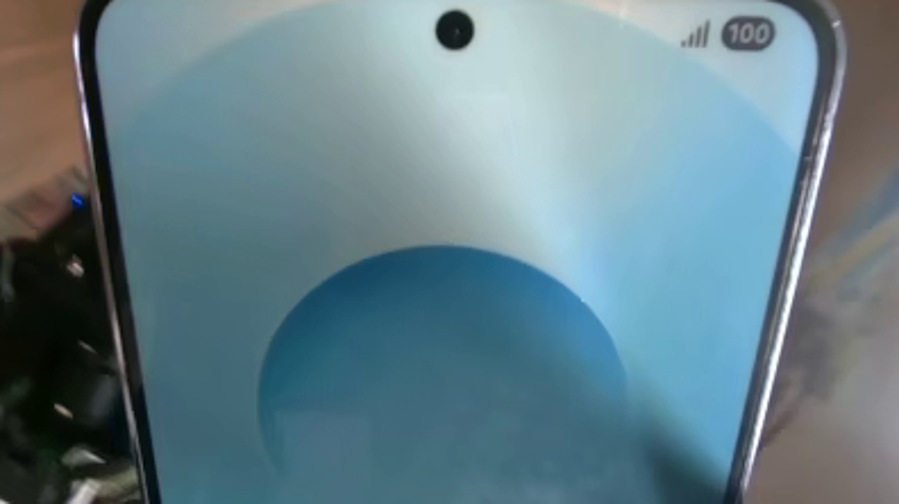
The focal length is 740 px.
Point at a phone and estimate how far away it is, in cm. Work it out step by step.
Position in the image: (459, 171)
Endpoints: (116, 322), (782, 322)
Size in pixels = 782 - 116 = 666 px
Actual size ≈ 7.0 cm
Distance from the camera = focal length · actual size / size in pixels = 740 · 7.0 / 666 = 7.8 cm
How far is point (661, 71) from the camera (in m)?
0.07
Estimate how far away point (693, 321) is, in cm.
7.6
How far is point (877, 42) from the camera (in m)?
0.81
